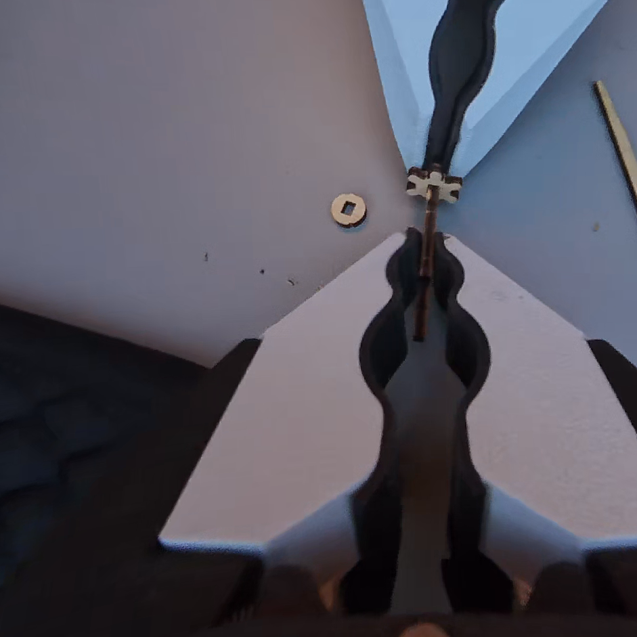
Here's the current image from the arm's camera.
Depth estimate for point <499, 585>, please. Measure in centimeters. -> ~13.1 centimeters
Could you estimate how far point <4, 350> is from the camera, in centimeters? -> ~15.1 centimeters
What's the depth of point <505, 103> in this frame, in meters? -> ~0.126 meters
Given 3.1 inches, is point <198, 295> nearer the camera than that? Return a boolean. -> false
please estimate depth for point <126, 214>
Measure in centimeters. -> ~17.6 centimeters
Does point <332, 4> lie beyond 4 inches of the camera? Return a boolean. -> true
